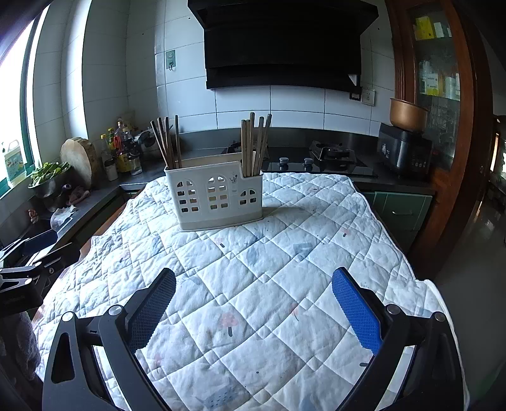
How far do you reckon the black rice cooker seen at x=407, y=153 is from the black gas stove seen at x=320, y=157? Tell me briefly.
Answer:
It's about 17.6 in.
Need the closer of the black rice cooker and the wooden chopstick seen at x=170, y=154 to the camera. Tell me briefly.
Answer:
Looks like the wooden chopstick.
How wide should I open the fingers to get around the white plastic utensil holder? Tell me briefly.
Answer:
Approximately 7.5 in.
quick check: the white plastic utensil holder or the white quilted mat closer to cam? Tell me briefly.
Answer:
Looks like the white quilted mat.
